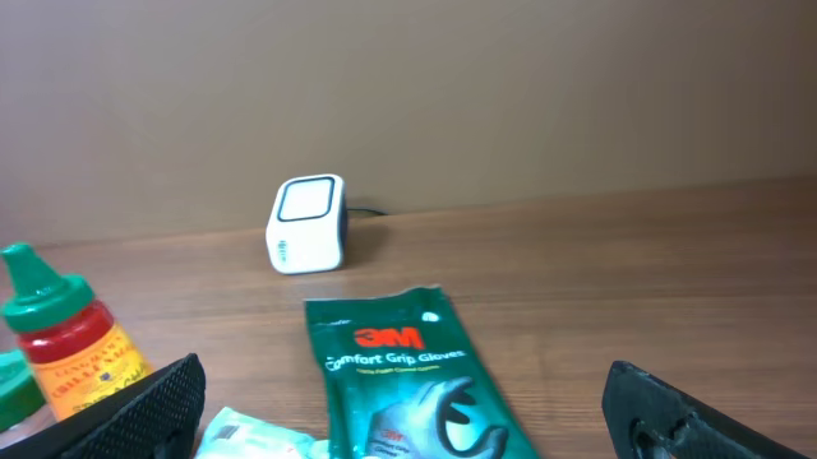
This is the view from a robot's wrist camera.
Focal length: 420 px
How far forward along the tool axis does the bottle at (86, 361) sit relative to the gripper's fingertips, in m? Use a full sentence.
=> The fingertips would draw level with the bottle at (86, 361) after a forward move of 0.110 m.
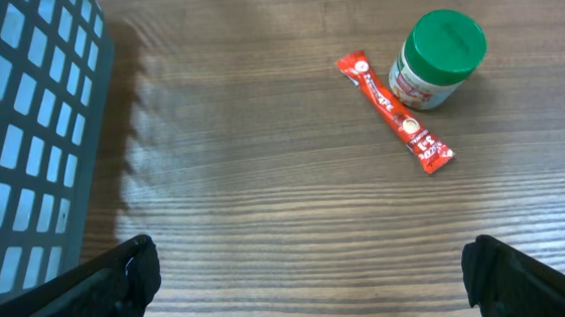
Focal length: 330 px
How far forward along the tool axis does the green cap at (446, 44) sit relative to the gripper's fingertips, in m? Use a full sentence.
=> The fingertips would draw level with the green cap at (446, 44) after a forward move of 0.218 m.
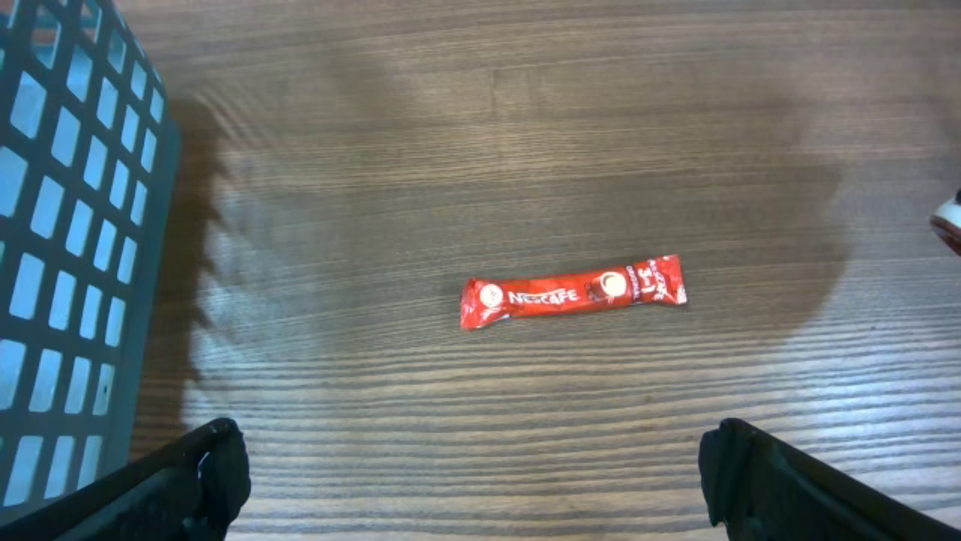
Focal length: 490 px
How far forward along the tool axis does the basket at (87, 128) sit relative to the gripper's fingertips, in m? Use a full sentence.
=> The fingertips would draw level with the basket at (87, 128) after a forward move of 0.177 m.
